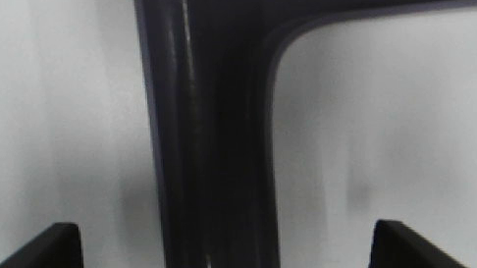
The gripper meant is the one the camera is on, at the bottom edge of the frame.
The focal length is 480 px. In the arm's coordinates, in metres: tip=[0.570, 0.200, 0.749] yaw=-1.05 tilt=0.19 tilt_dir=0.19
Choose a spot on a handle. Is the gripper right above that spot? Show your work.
Handle: pixel (208, 160)
Where the gripper would land: (220, 228)
Gap right in the image ≈ -0.004 m
Gap up in the image ≈ 0.019 m
Image right, in the arm's axes = (cos(yaw), sin(yaw)) = (cos(-1.05), sin(-1.05)) = (0.498, -0.867)
Image up, in the arm's axes = (-sin(yaw), cos(yaw)) = (0.867, 0.498)
Move = gap right * image right + gap up * image up = -0.004 * (0.498, -0.867) + 0.019 * (0.867, 0.498) = (0.014, 0.013) m
Goal = tip + move = (0.570, 0.200) + (0.014, 0.013) = (0.584, 0.213) m
Distance to move = sqrt(0.014^2 + 0.013^2) = 0.019 m
Lined up (within 0.02 m)? 0.019 < 0.02, so yes
